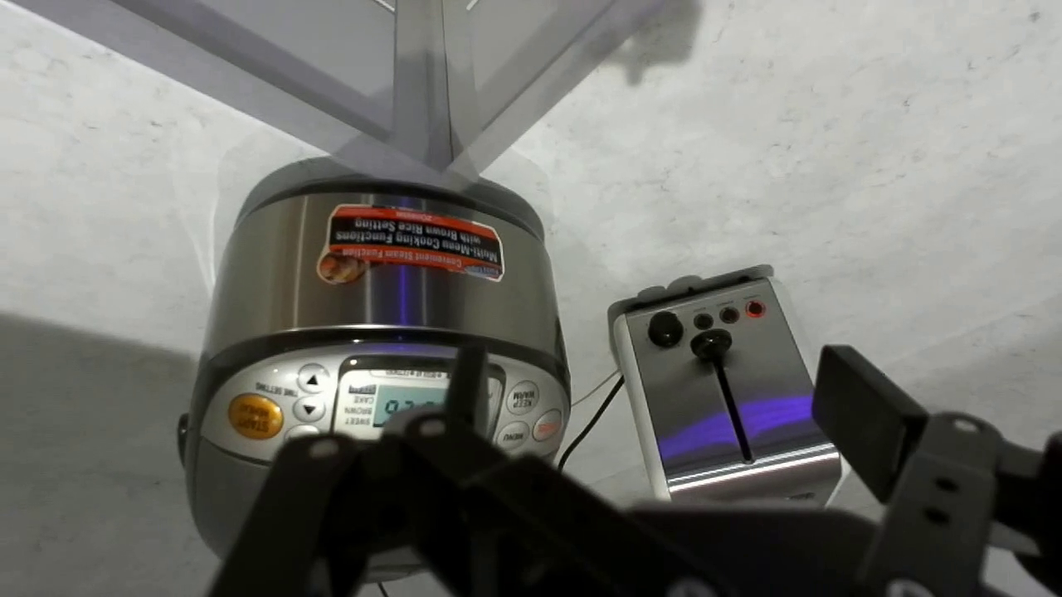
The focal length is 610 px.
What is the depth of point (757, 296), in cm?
52.6
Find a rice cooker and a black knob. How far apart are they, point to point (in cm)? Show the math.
Rice cooker: at (382, 272), depth ≈ 32.6 cm
Black knob: at (709, 345), depth ≈ 48.1 cm
Offset in the image plane ≈ 22.5 cm
Depth offset = 48.1 - 32.6 = 15.5 cm
Straight-line distance = √(offset in the image plane² + depth offset²) = √(22.5² + 15.5²) = 27.3 cm
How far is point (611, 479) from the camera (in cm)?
103.3
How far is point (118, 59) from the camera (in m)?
0.31
